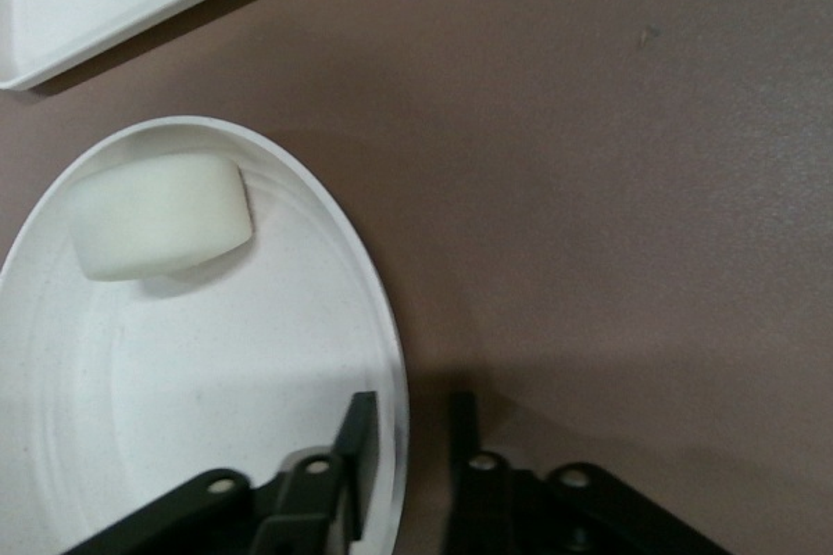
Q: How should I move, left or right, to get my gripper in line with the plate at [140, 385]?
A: left
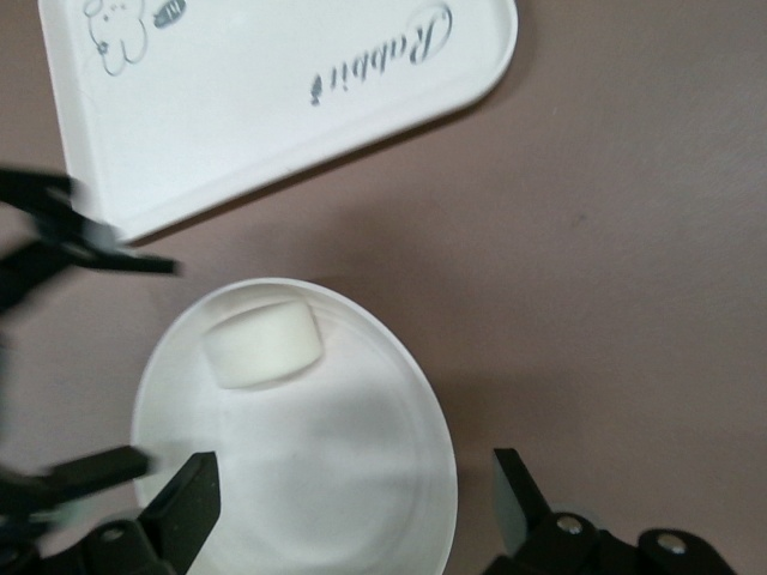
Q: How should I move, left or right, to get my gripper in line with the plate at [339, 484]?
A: left
